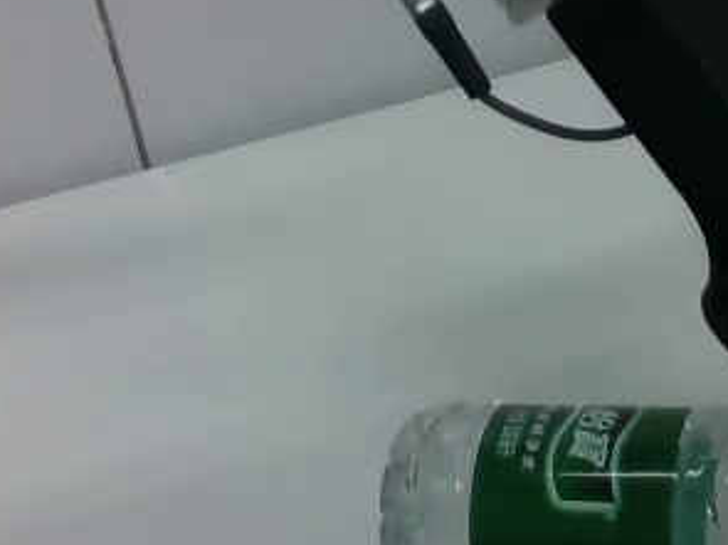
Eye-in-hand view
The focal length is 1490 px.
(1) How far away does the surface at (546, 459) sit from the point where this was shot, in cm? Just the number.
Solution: 38.0
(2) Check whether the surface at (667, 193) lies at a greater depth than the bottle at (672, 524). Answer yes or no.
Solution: Yes.
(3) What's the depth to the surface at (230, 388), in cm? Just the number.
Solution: 59.2
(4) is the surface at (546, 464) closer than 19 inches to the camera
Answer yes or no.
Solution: Yes.
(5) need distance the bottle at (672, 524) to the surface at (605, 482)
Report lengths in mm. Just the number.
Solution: 20
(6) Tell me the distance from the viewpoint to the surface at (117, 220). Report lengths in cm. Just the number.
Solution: 79.7
